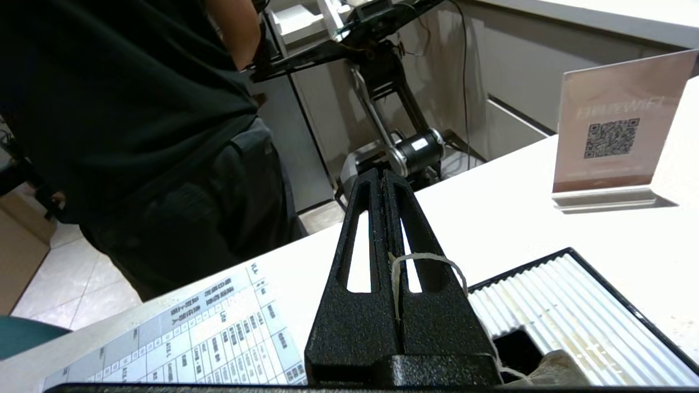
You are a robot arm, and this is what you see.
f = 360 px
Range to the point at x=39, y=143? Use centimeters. 46.7 centimeters
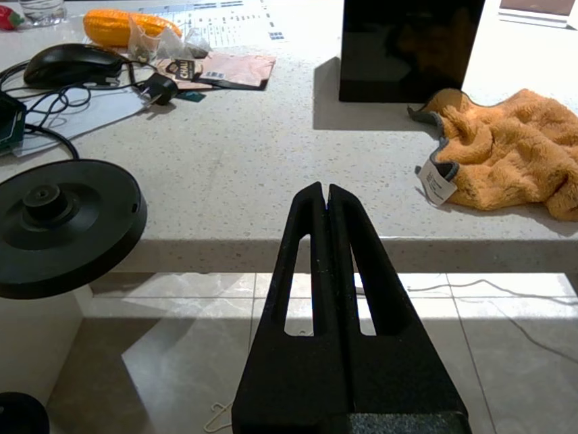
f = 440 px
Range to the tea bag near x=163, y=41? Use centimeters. 52.6 centimeters
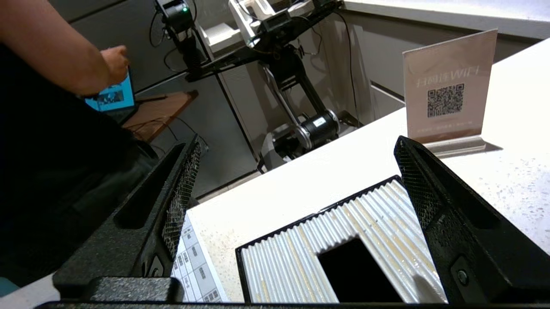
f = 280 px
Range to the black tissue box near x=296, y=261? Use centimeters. 18.0 centimeters
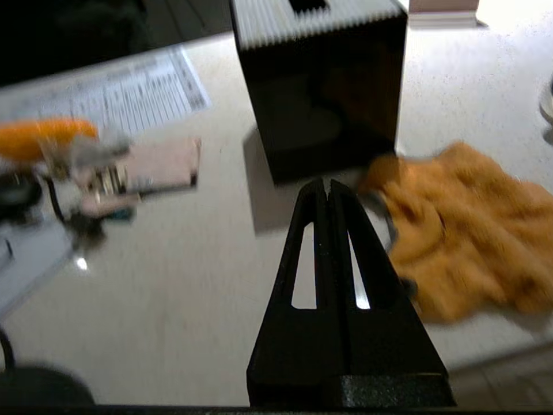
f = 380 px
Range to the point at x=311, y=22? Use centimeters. 27.0 centimeters
